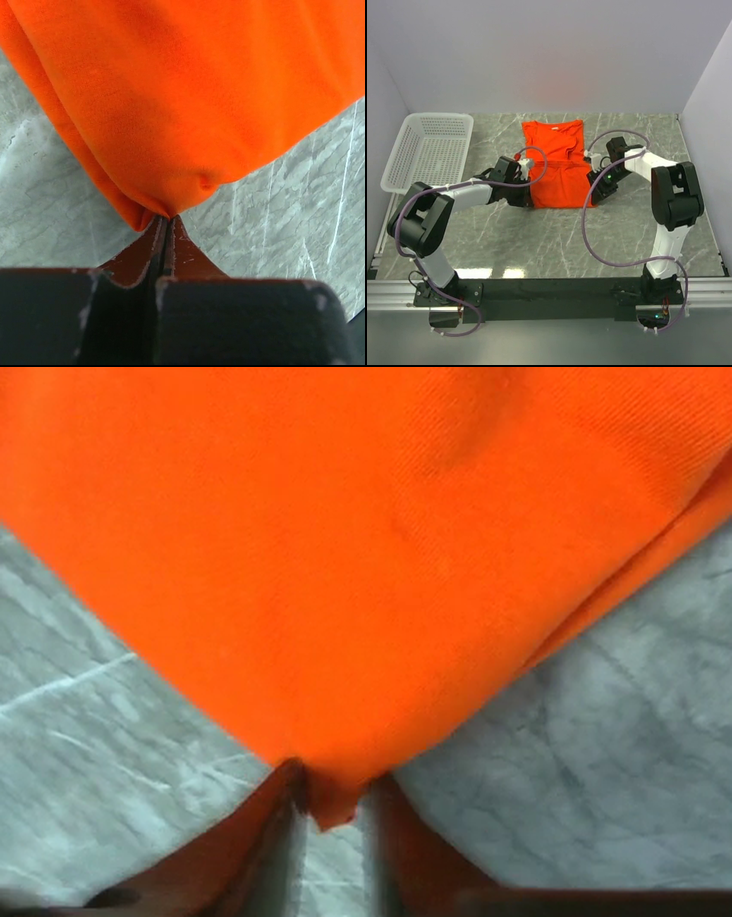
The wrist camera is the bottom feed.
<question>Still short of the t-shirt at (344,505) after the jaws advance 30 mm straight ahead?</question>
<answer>no</answer>
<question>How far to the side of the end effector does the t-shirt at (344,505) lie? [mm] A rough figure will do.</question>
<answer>right 3 mm</answer>
